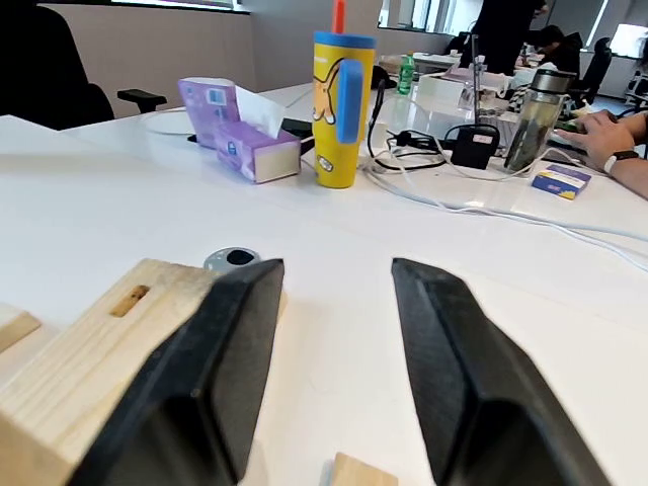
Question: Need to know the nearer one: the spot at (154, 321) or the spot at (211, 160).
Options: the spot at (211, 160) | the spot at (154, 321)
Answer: the spot at (154, 321)

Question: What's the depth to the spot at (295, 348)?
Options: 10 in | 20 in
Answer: 10 in

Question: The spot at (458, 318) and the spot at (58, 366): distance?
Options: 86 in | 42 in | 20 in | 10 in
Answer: 10 in

